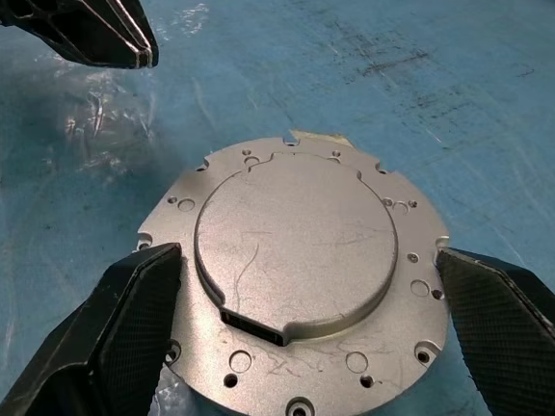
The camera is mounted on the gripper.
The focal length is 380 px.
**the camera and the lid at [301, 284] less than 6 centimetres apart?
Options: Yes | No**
No

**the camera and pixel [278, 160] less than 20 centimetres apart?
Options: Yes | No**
Yes

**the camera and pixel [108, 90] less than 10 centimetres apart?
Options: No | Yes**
No

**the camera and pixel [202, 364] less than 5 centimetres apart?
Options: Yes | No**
No

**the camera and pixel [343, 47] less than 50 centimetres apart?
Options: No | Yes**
Yes

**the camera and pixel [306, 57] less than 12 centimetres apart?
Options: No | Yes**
No

